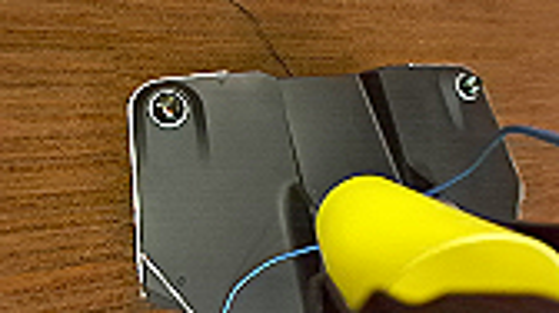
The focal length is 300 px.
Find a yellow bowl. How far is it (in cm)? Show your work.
Position in the image: (424, 241)
Endpoints: (321, 244), (520, 234)
Span in the image = √((520 - 321)² + (244 - 234)²) = 199 px
Actual span ≈ 8.9 cm
Distance = focal length · actual span / span in the image = 300 · 8.9 / 199 = 13.4 cm
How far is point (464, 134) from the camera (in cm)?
55.2
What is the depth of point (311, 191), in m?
0.474
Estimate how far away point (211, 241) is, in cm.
39.5
